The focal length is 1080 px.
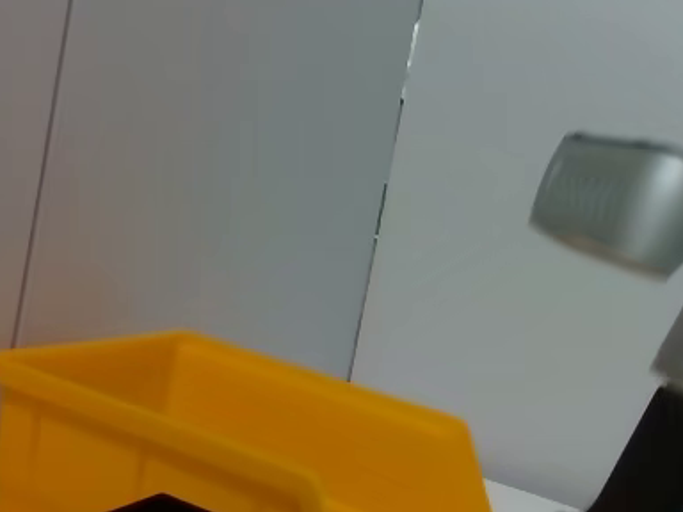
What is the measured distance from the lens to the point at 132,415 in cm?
46.3

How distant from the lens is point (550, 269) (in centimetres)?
84.7

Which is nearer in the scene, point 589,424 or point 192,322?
point 192,322

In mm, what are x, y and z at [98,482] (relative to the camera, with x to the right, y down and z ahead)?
(-104, 98, 481)

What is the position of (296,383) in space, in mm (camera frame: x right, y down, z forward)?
(-24, 67, 577)

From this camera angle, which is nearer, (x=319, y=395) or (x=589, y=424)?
(x=319, y=395)

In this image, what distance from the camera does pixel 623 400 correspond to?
83.0 centimetres

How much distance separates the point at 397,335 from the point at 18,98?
460 mm

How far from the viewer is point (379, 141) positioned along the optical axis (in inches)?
34.00

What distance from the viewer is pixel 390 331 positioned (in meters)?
0.901

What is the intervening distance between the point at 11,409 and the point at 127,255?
0.126 metres

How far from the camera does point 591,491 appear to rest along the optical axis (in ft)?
2.768

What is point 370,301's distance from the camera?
0.906 meters

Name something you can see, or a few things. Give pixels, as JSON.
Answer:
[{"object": "trash can", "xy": [232, 438]}]

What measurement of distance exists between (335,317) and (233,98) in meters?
0.260

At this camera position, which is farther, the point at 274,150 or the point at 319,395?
the point at 274,150

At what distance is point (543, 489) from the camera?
0.858 meters

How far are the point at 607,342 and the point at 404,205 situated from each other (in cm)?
19.7
